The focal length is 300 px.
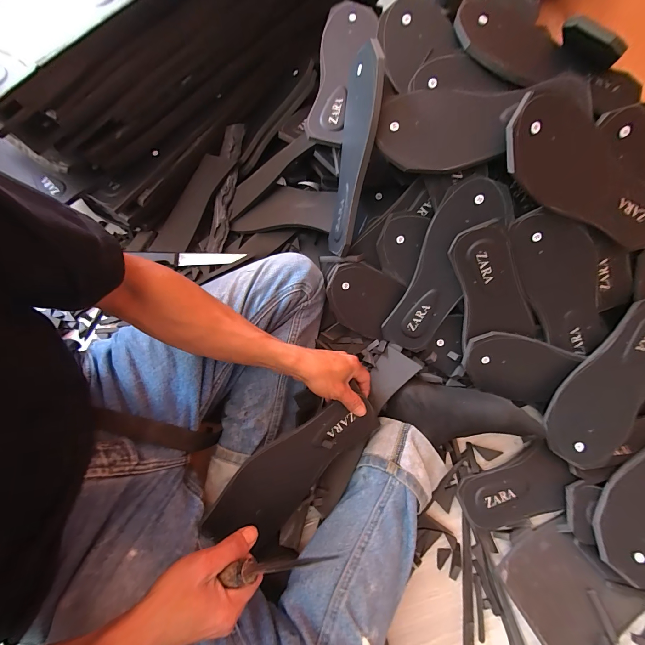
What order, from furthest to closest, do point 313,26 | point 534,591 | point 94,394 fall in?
point 313,26, point 534,591, point 94,394

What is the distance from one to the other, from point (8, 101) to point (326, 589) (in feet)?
2.236

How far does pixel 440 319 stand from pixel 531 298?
0.419ft

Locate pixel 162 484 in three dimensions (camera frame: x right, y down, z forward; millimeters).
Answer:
(-193, 196, 359)

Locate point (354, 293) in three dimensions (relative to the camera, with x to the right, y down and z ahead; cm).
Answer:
(5.0, -4.4, 46.0)

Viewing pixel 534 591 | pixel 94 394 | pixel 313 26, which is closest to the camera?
pixel 94 394

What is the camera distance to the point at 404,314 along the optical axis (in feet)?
1.518

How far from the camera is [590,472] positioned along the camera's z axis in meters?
0.426

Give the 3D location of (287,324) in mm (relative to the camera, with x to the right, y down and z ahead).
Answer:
(-51, 2, 439)

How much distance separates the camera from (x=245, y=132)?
1.894ft

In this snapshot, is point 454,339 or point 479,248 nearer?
point 479,248

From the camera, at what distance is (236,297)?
1.383 feet

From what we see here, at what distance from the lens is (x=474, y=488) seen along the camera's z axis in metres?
0.443

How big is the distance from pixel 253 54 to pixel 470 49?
409 mm

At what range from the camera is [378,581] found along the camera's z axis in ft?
1.110

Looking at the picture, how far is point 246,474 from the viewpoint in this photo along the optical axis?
0.372 meters

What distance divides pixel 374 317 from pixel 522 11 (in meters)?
0.430

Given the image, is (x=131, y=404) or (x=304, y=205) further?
(x=304, y=205)

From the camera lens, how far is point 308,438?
1.309ft

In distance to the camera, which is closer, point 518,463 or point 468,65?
point 468,65

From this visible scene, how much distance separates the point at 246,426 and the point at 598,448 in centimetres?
50.3

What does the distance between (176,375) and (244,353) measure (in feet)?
0.376

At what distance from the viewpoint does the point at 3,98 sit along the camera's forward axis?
0.355m
